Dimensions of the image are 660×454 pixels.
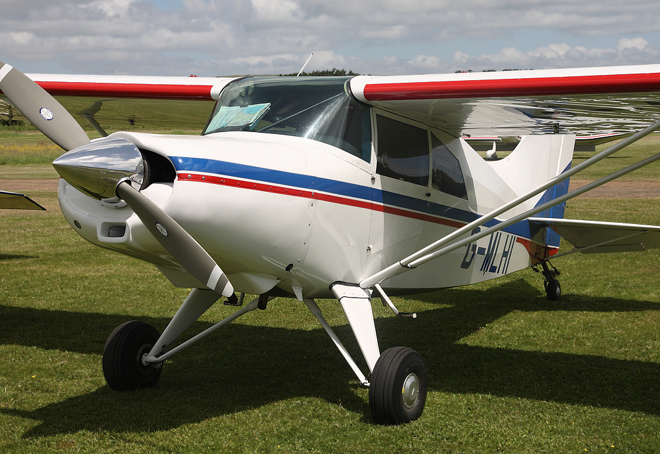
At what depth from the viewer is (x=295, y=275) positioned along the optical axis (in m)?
4.48

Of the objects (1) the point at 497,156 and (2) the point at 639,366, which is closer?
(2) the point at 639,366

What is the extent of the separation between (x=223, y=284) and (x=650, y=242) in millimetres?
5701

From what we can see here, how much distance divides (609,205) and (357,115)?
1570 centimetres

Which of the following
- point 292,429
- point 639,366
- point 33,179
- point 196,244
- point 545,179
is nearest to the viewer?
point 196,244

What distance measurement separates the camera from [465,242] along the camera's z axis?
4.96 m

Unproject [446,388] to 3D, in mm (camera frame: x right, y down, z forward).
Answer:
(1030, 1426, 5346)

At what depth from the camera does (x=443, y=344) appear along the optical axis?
22.1ft

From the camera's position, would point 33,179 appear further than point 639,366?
Yes

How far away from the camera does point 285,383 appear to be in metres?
5.52

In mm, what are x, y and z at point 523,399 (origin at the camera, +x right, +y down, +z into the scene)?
(1606, 1433, 5006)

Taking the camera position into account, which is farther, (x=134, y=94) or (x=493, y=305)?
(x=493, y=305)

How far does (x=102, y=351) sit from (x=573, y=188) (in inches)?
814

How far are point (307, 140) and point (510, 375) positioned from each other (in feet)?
9.74

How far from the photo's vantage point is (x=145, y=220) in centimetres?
346

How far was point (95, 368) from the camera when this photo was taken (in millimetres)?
5929

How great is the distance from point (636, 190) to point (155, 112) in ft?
67.2

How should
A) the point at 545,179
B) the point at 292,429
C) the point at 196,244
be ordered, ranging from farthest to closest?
the point at 545,179
the point at 292,429
the point at 196,244

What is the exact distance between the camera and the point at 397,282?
18.1ft

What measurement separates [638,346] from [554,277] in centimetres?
234

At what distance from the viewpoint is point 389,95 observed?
4.77 m

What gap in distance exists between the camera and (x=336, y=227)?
4.57 meters

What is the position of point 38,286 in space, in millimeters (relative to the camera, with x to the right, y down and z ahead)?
(-4510, 922, 9560)
